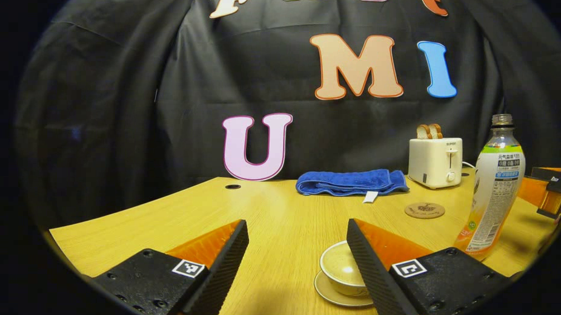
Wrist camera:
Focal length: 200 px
Ranking the spot at (371, 244) and the spot at (380, 48) by depth, the farther comes out as the spot at (380, 48).
Seen from the camera, the spot at (228, 132) lies at a depth of 29.8 inches.
The camera's distance to the spot at (296, 137) comes out to 28.1 inches.
Between the spot at (301, 262) and the spot at (285, 147), the greater distance from the camera belongs to the spot at (285, 147).
From the viewpoint of this photo, the spot at (271, 127) is 28.6 inches away.
Taking depth into account, the spot at (271, 127) and the spot at (371, 244) are 25.9 inches apart.
The vector from the spot at (301, 262) to the spot at (380, 48) has a length of 31.3 inches.
